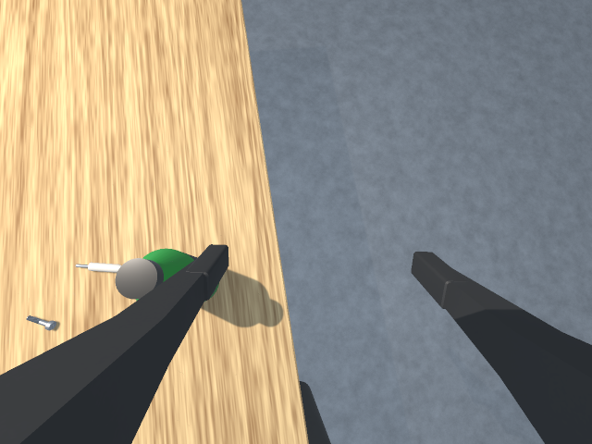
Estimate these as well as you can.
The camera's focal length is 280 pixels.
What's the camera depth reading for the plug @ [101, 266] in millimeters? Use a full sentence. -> The z-distance from the camera to the plug @ [101, 266] is 369 millimeters.
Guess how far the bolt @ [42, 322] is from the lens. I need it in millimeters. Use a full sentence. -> The distance from the camera to the bolt @ [42, 322] is 352 millimeters.
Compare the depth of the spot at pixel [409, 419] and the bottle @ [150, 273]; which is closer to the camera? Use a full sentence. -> For the spot at pixel [409, 419] versus the bottle @ [150, 273], closer to the camera is the bottle @ [150, 273].
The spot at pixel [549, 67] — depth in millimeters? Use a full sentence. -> Looking through the camera, the spot at pixel [549, 67] is about 1565 millimeters away.
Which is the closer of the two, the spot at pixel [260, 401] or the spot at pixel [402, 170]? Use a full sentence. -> Of the spot at pixel [260, 401] and the spot at pixel [402, 170], the camera is closer to the spot at pixel [260, 401].
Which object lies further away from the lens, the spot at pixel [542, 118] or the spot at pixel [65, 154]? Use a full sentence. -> Of the spot at pixel [542, 118] and the spot at pixel [65, 154], the one farther from the camera is the spot at pixel [542, 118].
